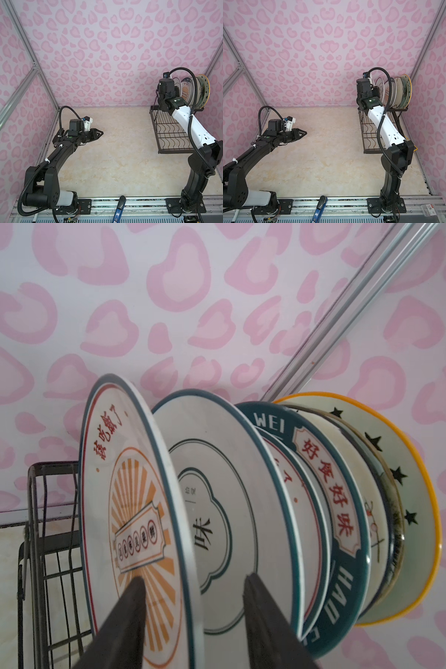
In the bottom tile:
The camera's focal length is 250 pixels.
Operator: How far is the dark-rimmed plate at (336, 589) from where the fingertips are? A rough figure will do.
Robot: 13 centimeters
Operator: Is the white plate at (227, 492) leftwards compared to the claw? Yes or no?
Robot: no
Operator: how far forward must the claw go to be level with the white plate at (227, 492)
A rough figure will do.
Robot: 7 centimeters
